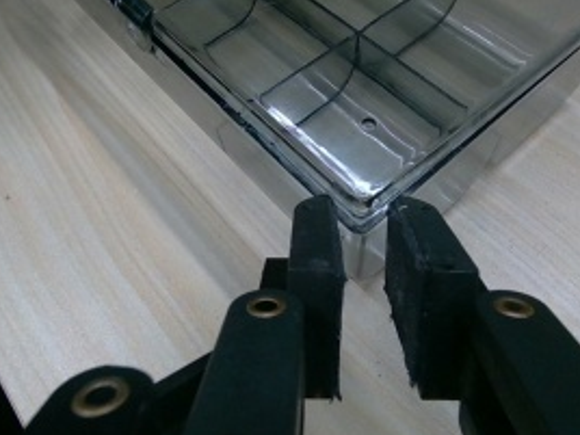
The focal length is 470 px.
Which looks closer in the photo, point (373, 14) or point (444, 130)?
point (444, 130)

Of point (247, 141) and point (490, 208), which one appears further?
point (490, 208)

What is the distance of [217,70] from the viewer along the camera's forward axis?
127mm

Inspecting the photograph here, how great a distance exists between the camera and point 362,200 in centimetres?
8.6

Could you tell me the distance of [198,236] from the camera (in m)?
0.158

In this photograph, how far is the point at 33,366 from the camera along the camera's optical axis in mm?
142

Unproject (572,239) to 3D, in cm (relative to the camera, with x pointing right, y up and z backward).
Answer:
(9.1, -0.7, -14.6)

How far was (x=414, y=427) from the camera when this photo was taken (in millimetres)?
125

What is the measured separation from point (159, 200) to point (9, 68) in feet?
0.326

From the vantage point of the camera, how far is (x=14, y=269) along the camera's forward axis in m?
0.158

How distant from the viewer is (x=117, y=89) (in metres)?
0.192

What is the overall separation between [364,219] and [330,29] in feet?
0.424

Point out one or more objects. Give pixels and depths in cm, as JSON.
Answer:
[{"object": "small latch", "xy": [130, 1], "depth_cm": 13.7}]

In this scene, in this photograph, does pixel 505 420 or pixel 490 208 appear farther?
pixel 490 208

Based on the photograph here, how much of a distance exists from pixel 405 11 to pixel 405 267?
0.157 metres

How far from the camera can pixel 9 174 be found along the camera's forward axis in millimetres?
176

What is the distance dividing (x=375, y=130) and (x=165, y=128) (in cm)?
7.9

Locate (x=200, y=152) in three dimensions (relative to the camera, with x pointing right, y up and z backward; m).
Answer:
(-0.032, 0.024, -0.174)
